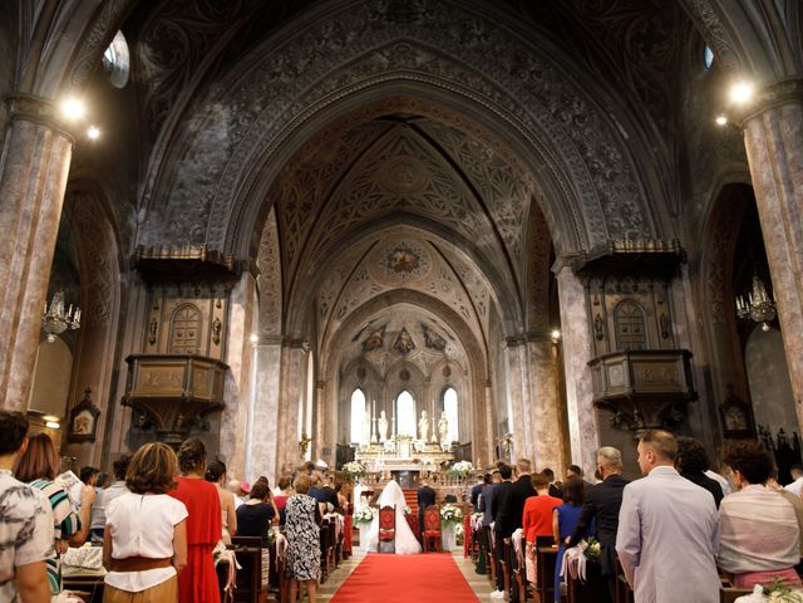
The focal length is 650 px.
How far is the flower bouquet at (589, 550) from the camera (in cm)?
527.7
